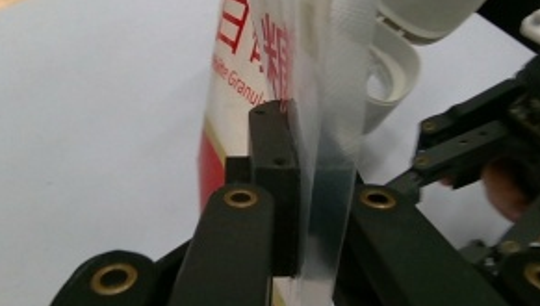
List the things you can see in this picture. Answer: A white and red printed bag with clear plastic, a white plastic object behind it, black gripper parts, and another black mechanism at the right.
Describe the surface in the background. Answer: A plain, pale surface.
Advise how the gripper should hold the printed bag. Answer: Gently but firmly, keeping it upright.
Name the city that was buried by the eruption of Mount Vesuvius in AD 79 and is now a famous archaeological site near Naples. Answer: The city was Pompeii.
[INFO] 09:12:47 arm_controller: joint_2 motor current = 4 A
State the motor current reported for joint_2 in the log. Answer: The log reports a motor current of 4 A for joint_2.
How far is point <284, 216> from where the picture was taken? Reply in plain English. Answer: Point <284, 216> lies at roughly 9 centimeters from the camera.
